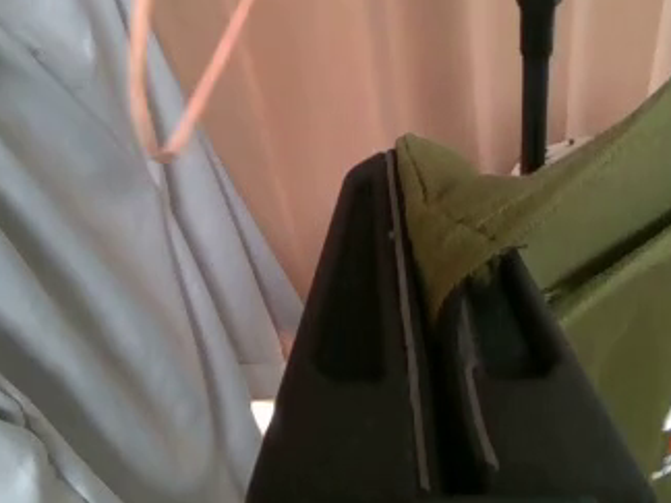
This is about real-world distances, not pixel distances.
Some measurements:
Euclidean distance point (502, 160) to point (440, 71):
208 millimetres
farther from lens, point (146, 398) or point (19, 23):
point (146, 398)
camera range to point (502, 160):
997 millimetres
point (440, 71) rearward offset from point (9, 106):
523 millimetres
sensor-to-point (319, 127) distance:
822 millimetres
Euclidean distance point (491, 108) to point (319, 127):
260 millimetres
point (491, 108) distance from lens:
922 millimetres
spatial distance point (19, 23) to point (9, 106):
42 millimetres
